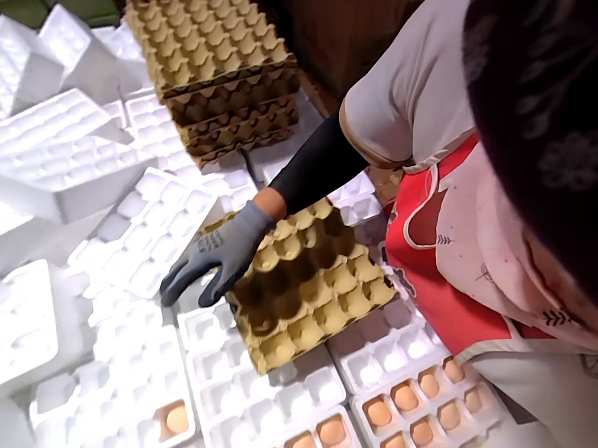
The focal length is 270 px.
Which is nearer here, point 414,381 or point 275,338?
point 275,338

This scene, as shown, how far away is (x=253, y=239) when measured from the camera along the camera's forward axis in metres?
0.370

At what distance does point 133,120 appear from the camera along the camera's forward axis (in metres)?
0.800

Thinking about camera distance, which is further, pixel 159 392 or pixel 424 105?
pixel 159 392

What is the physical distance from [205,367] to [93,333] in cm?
21.9

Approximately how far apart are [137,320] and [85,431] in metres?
0.186

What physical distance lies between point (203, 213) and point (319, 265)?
27.6cm

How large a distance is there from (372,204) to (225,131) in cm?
39.9

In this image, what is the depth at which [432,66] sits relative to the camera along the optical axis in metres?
0.220

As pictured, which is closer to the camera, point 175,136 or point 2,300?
point 2,300

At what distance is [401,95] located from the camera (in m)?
0.262

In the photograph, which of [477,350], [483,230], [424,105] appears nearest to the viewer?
[483,230]

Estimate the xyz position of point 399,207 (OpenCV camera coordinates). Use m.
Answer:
(0.132, -0.022, 0.361)

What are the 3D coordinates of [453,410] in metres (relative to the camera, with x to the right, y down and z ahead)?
(0.285, 0.344, 0.508)

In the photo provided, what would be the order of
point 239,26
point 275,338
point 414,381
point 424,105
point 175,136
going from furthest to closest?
point 175,136 → point 239,26 → point 414,381 → point 275,338 → point 424,105

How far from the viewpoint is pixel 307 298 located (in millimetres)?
520

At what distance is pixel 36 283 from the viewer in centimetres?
49.2

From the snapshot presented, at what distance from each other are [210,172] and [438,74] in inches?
23.38

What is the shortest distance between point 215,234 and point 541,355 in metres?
0.353

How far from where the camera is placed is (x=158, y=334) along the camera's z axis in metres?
0.566

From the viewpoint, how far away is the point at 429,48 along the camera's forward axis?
218 millimetres

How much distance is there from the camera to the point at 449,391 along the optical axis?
1.626 feet

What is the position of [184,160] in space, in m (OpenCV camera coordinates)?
(-0.307, -0.170, 0.734)
